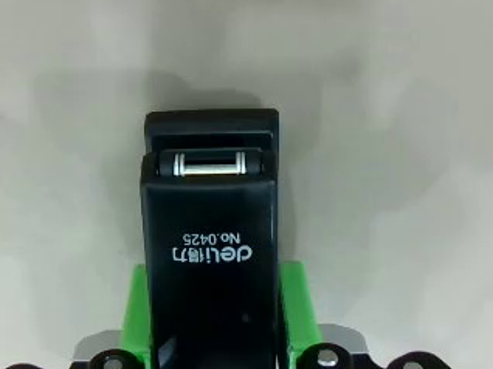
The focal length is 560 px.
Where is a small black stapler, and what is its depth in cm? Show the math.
Position in the image: (211, 267)
Endpoints: (148, 297), (281, 293)
Apparent size = √((281 - 148)² + (297 - 293)²) = 133 px
Actual size ≈ 2.8 cm
Depth = focal length × actual size / apparent size = 560 × 2.8 / 133 = 11.8 cm
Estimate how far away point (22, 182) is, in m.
0.154
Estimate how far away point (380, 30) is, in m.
0.132
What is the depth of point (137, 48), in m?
0.135
